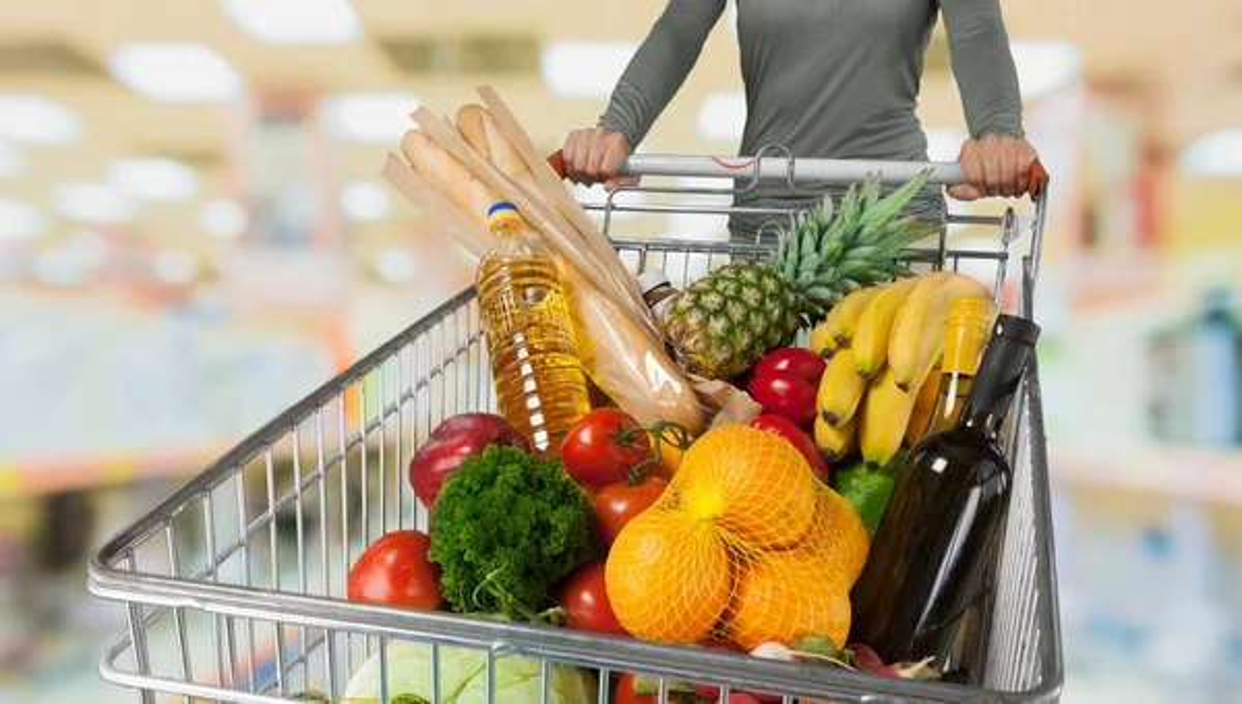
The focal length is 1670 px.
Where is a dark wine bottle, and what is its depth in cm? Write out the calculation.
Pixel: (947, 526)
Opposite edges: (905, 659), (1009, 315)
Apparent size = sqrt((1009 - 905)**2 + (659 - 315)**2) = 359 px
Real size ~ 26.2 cm
Distance from the camera = focal length * real size / apparent size = 1670 * 26.2 / 359 = 121.9 cm
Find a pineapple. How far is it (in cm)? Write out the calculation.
Pixel: (791, 280)
Opposite edges: (675, 355), (930, 174)
Apparent size = sqrt((930 - 675)**2 + (355 - 174)**2) = 313 px
Real size ~ 30.1 cm
Distance from the camera = focal length * real size / apparent size = 1670 * 30.1 / 313 = 160.6 cm
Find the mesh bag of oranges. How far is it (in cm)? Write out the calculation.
Pixel: (740, 549)
Opposite edges: (607, 580), (862, 522)
Apparent size = sqrt((862 - 607)**2 + (580 - 522)**2) = 262 px
Real size ~ 18.4 cm
Distance from the camera = focal length * real size / apparent size = 1670 * 18.4 / 262 = 117.3 cm
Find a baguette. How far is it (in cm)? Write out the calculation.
Pixel: (603, 321)
Opposite edges: (462, 110), (690, 429)
Apparent size = sqrt((690 - 462)**2 + (429 - 110)**2) = 392 px
Real size ~ 37.1 cm
Distance from the camera = focal length * real size / apparent size = 1670 * 37.1 / 392 = 158.1 cm
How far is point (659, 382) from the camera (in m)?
1.55
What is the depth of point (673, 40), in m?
1.83
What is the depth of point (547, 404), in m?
1.53
